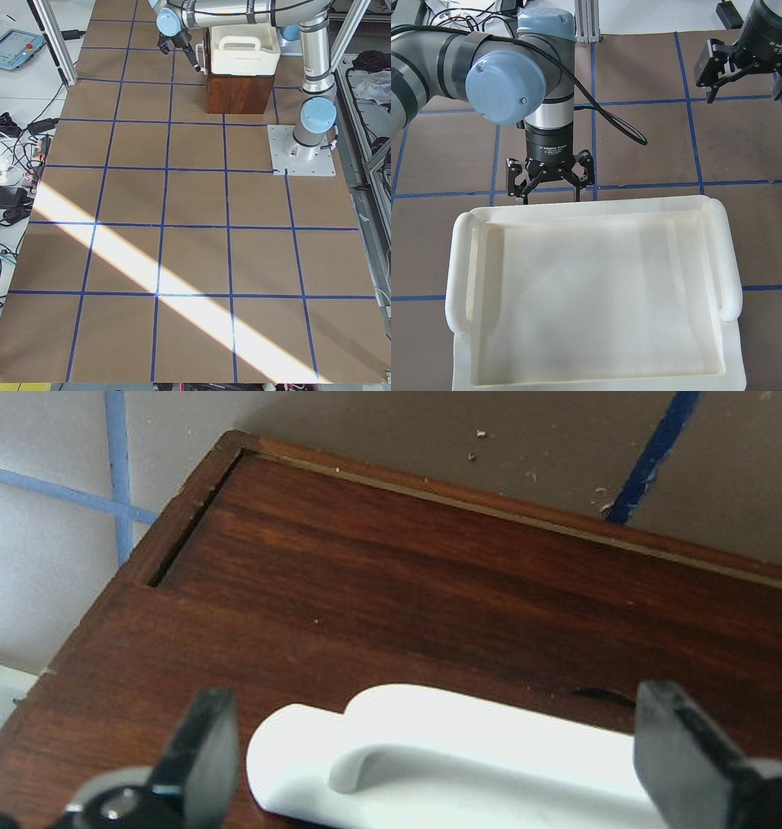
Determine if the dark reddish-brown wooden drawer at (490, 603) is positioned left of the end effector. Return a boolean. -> false
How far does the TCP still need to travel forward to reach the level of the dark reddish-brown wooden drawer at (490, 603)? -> 9.1 centimeters
